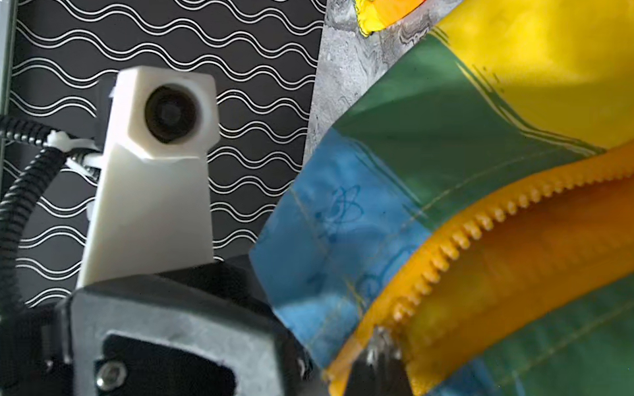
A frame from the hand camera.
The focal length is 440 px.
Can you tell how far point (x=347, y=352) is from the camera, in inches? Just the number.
4

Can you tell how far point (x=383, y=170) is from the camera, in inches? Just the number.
5

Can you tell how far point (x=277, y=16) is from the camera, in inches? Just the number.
26

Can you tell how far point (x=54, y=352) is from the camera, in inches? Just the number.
6

